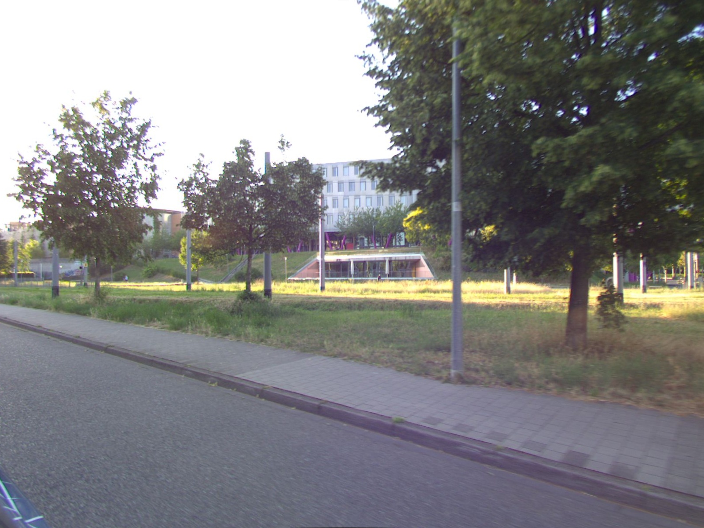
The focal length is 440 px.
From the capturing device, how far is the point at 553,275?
29.7 feet

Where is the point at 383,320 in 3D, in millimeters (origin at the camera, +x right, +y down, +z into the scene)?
(932, 1652, 13193)

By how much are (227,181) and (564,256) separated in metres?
10.8

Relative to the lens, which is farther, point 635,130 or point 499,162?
point 499,162

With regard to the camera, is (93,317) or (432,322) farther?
(93,317)

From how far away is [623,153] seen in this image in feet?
16.9

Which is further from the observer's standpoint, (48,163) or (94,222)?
(48,163)

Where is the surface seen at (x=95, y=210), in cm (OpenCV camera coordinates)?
(-1006, -206, 1705)

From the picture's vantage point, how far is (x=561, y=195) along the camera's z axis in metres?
6.79

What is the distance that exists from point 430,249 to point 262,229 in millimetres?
62844

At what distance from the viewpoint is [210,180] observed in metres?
14.3

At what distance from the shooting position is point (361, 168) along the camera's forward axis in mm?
6885

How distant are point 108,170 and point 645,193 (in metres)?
17.6

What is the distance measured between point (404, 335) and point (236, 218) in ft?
22.6

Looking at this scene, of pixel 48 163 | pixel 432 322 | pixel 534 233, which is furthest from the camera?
pixel 48 163

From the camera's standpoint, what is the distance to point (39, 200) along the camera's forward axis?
1558cm

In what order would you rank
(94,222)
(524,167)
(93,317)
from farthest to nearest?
(94,222) > (93,317) > (524,167)

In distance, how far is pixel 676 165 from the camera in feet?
16.3

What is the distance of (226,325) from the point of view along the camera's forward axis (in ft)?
33.5

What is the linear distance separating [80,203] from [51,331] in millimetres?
8286

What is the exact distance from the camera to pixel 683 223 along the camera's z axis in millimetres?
6068

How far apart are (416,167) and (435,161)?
1.12 feet

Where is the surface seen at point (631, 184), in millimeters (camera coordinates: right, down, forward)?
(3233, -899, 5119)
